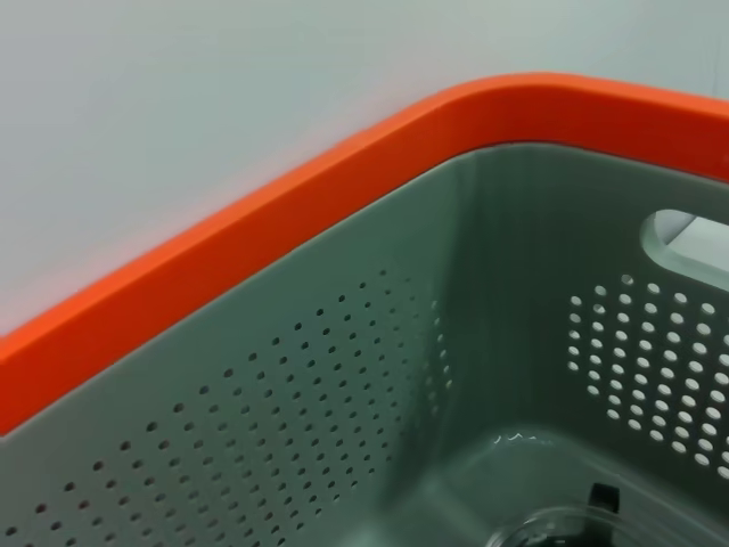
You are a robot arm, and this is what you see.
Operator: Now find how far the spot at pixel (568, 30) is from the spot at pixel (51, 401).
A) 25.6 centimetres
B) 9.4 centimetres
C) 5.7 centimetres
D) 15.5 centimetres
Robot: A) 25.6 centimetres
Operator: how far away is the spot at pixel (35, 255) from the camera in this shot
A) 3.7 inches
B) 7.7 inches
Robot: B) 7.7 inches
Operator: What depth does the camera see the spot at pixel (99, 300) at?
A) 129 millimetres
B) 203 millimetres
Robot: B) 203 millimetres
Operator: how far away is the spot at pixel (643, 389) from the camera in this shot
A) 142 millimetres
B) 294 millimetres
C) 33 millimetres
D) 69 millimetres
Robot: B) 294 millimetres
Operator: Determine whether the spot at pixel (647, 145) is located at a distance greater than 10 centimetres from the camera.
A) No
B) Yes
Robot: B) Yes
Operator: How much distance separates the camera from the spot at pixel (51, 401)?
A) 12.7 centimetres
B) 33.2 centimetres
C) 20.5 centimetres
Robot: C) 20.5 centimetres
